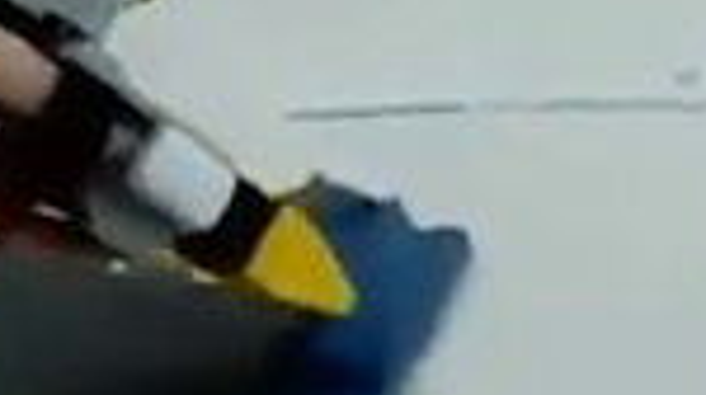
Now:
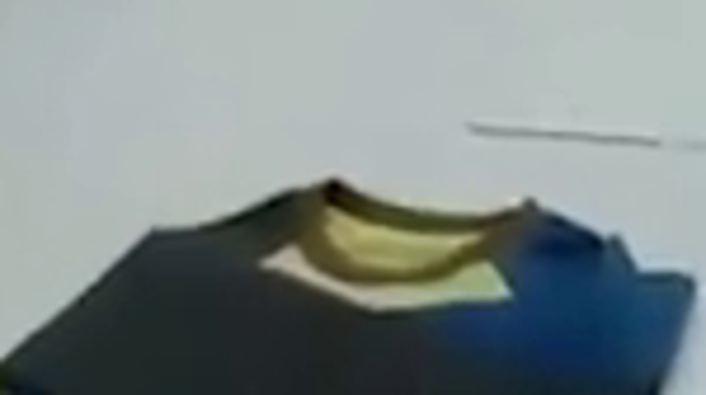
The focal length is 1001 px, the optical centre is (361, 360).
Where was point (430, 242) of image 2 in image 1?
hidden
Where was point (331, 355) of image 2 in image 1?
[117, 338]
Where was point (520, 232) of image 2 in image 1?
[308, 206]
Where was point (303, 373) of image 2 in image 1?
[96, 359]
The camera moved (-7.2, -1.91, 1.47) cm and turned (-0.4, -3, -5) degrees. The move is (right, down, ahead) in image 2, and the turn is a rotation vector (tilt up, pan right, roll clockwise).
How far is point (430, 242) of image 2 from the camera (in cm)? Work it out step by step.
Same point in image 1: hidden, so can't triangulate
Depth by eye ≈ 51.6 cm
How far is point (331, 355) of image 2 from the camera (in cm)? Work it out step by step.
Same point in image 1: (117, 338)
Lens distortion: small
With the camera's turn undone = (117, 338) rotated by (0.4, 3, 5) degrees = (175, 313)
Shift in x = 175 - 331 = -156 px
Pixels from centre = 175 - 361 = -186 px
Depth = (focal length · move right - pixels from centre · move ahead) / shift = (1001 · (-7.2) - (-186) · 1.47) / (-156) = (-7207.2 - (-273.42)) / (-156) = -6933.78 / (-156) = 44.4 cm
